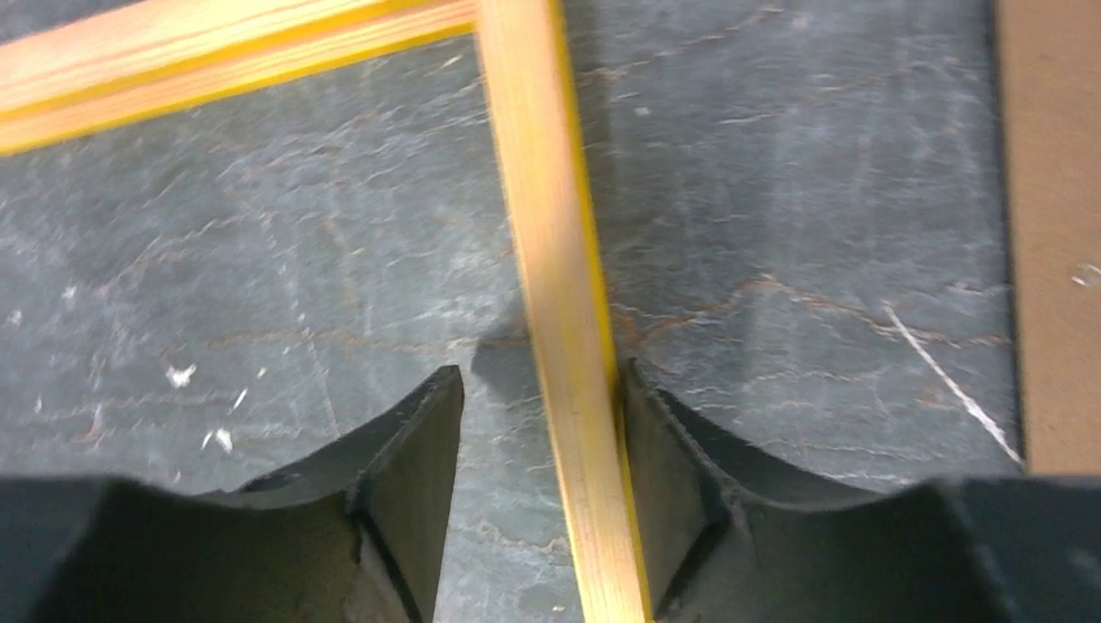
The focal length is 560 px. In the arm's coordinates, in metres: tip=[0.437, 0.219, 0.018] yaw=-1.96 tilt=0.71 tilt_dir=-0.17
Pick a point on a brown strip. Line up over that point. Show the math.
Brown strip: at (1051, 232)
Going straight down, the gripper lands at: (543, 373)
Gap right in the picture ≈ 0.114 m
Gap up in the picture ≈ 0.039 m
Picture right, in the arm's axes = (cos(yaw), sin(yaw)) = (cos(-1.96), sin(-1.96)) = (-0.379, -0.925)
Picture up, in the arm's axes = (-sin(yaw), cos(yaw)) = (0.925, -0.379)
Move = gap right * picture right + gap up * picture up = 0.114 * (-0.379, -0.925) + 0.039 * (0.925, -0.379) = (-0.007, -0.120) m
Goal = tip + move = (0.437, 0.219) + (-0.007, -0.120) = (0.430, 0.099) m
Distance to move = sqrt((-0.007)^2 + (-0.120)^2) = 0.120 m
Lined up before the move (within 0.02 m)? 0.120 >= 0.02, so no
